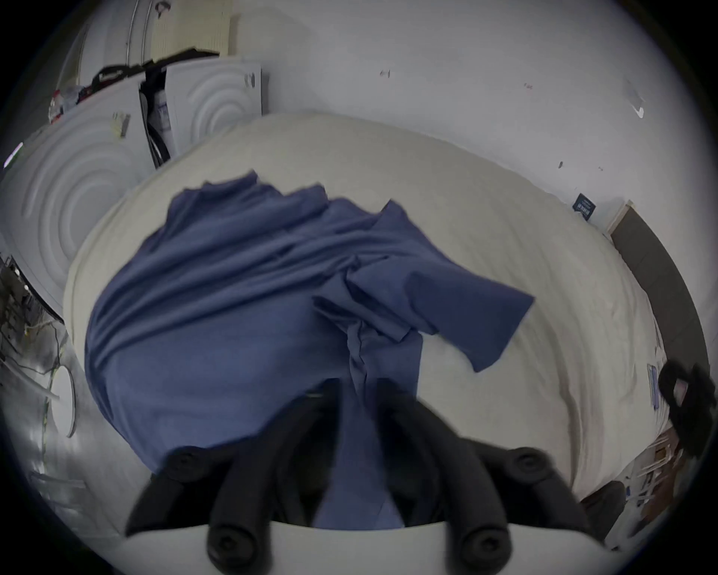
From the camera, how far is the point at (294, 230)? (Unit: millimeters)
213 millimeters
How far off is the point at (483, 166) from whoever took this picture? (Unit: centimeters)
57.1 centimeters
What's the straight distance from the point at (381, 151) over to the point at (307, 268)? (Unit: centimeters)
41.1 centimeters
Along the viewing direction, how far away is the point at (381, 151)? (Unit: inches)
17.2 inches
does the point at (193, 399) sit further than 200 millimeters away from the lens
no
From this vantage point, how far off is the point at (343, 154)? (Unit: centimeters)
39.1 centimeters
